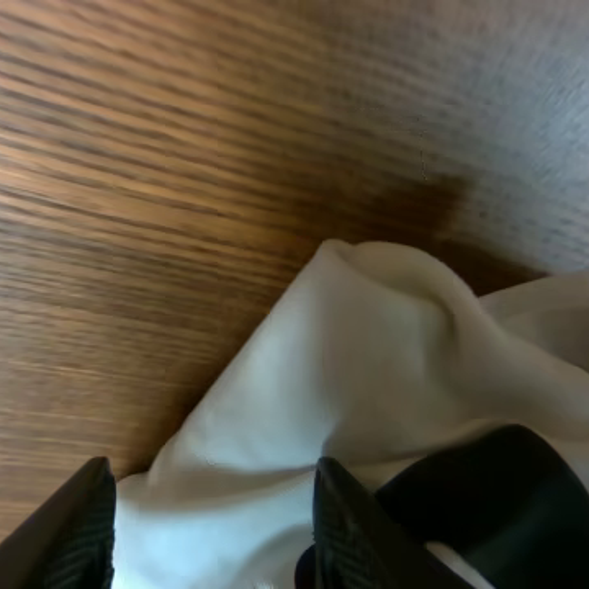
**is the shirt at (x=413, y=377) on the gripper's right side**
Yes.

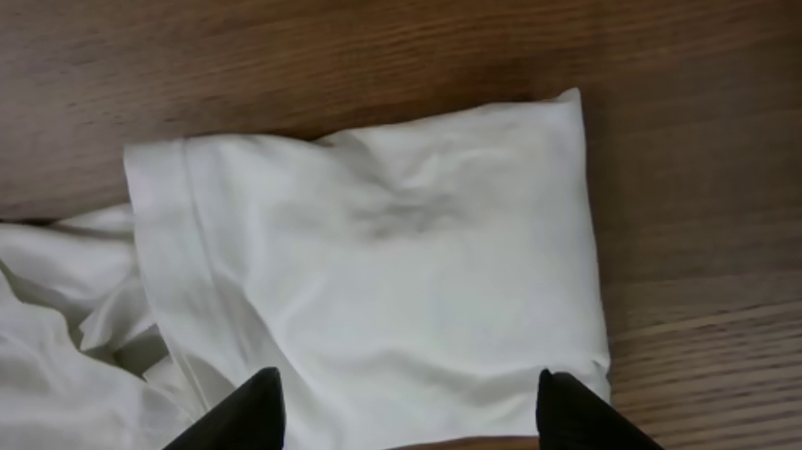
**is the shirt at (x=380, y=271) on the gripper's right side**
No.

